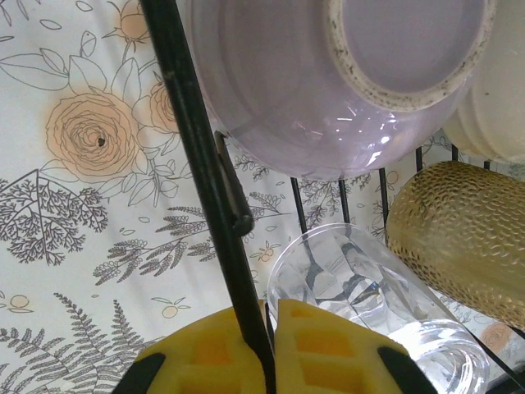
what sideways move puts the gripper in line with the bowl at (328, 98)? -> Right by 1.5 centimetres
wrist camera vertical offset from the tool axis to the bowl at (328, 98) -> Up by 5.8 centimetres
How far into the scene is the bowl at (328, 98), counting from the camera? -> About 8.7 centimetres
